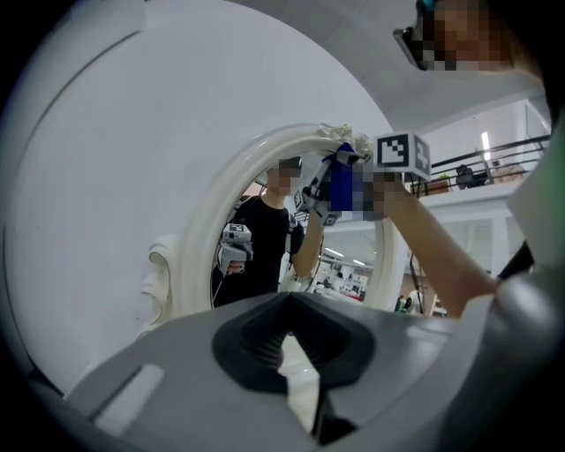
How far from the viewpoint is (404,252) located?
48.7cm

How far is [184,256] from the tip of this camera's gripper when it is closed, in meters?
0.145

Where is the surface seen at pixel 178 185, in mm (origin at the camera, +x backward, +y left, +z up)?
(-167, 164, 62)

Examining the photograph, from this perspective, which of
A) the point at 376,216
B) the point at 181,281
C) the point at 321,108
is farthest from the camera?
the point at 321,108

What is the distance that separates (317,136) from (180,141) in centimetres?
25.8

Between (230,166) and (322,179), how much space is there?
0.782 ft

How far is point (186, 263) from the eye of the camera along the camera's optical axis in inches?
5.75

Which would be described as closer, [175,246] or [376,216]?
[175,246]

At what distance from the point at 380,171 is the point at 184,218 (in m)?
0.304

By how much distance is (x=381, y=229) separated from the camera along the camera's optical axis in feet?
1.239

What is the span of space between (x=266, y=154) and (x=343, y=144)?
7.80 inches

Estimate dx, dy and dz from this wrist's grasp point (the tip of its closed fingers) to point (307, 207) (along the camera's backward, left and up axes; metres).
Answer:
(-0.271, -0.054, 0.110)

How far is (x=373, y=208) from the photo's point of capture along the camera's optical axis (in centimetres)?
22.3

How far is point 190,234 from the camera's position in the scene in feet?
0.498

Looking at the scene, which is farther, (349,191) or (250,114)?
(349,191)

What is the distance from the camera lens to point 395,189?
0.602ft

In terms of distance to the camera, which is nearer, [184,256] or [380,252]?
[184,256]

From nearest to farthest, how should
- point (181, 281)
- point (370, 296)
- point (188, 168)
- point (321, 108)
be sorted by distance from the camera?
1. point (181, 281)
2. point (188, 168)
3. point (321, 108)
4. point (370, 296)

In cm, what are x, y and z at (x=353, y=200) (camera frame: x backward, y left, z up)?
(-26.6, -14.4, 5.5)

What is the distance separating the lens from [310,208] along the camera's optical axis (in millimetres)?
382

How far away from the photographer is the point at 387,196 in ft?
0.641

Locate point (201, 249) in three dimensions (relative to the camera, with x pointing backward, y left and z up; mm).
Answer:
(-157, 111, -30)

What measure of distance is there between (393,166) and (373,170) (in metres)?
0.032

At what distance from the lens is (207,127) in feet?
0.578

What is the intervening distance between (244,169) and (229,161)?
1.05 inches

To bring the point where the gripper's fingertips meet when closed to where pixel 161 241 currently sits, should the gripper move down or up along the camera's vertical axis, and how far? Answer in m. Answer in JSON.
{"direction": "up", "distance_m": 0.033}

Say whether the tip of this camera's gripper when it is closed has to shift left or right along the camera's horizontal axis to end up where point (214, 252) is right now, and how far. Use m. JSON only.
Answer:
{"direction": "left", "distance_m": 0.112}
